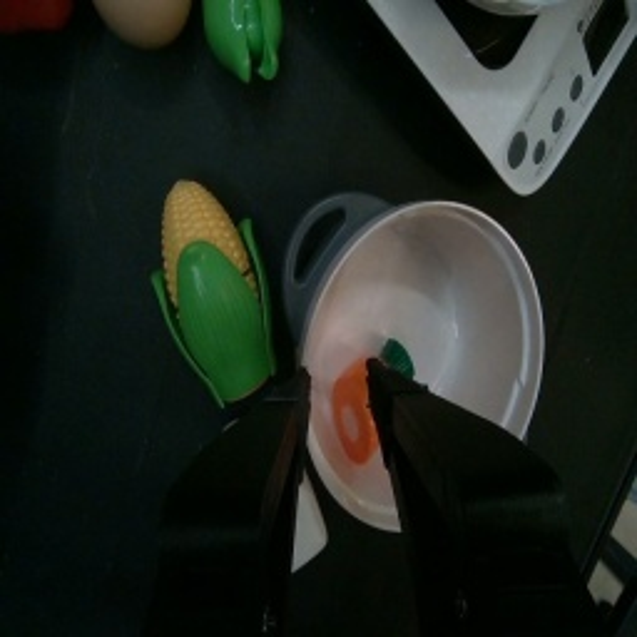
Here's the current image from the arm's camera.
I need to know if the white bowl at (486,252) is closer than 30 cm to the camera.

Yes.

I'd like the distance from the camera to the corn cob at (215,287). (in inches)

I'd say 6.1 in.

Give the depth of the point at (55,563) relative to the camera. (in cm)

The point at (55,563) sits about 20.4 cm away.

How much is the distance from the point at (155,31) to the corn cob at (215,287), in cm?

Looks like 7.5 cm.

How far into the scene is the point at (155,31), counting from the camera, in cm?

14.6 cm.

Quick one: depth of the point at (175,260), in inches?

Somewhere near 6.1 in.

